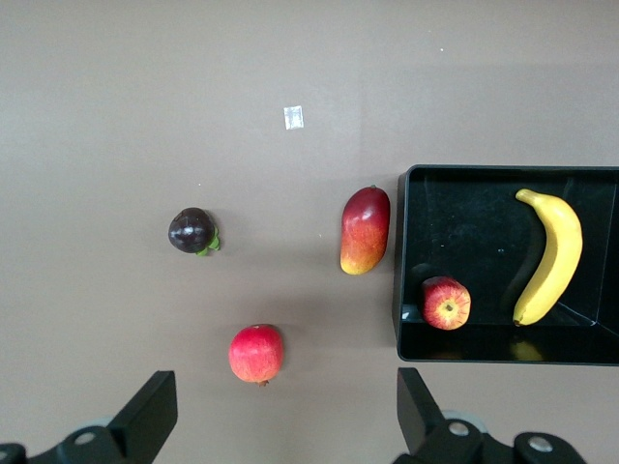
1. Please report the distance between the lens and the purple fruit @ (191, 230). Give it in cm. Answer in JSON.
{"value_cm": 49.4}
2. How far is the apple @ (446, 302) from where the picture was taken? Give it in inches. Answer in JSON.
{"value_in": 19.2}
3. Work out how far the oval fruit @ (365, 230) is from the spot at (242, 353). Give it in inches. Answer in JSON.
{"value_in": 9.2}
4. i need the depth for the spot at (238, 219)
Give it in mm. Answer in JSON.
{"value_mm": 541}
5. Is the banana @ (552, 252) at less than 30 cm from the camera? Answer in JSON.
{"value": false}
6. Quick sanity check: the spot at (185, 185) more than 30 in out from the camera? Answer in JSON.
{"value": false}
